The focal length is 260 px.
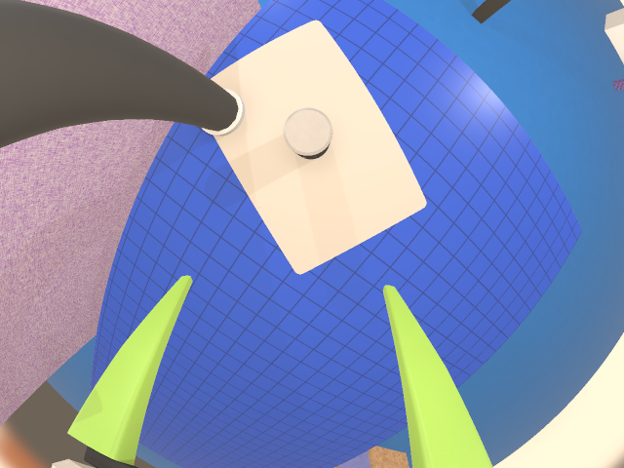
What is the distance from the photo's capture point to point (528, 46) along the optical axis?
34.82 inches

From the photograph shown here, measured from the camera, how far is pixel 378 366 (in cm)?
55.4

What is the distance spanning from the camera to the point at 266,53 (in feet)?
1.298

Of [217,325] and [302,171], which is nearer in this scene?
[302,171]

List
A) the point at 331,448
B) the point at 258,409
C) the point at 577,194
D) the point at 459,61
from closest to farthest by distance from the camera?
the point at 459,61 → the point at 258,409 → the point at 331,448 → the point at 577,194

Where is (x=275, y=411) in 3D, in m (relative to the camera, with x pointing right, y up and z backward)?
(-0.104, -0.507, -0.610)

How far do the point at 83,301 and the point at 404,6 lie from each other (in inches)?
83.76

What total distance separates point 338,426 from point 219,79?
3.062ft

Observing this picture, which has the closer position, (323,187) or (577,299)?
(323,187)

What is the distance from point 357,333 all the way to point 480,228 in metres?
0.350

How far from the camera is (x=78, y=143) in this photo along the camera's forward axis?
43.4 cm

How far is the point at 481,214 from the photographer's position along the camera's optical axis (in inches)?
18.01

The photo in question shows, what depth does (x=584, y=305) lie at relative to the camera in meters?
1.306

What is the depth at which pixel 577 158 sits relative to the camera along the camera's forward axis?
1034mm

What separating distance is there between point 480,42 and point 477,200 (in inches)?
48.93

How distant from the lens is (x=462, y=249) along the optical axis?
1.565 ft

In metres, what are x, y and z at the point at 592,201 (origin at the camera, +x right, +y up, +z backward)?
(2.099, 0.245, -1.094)
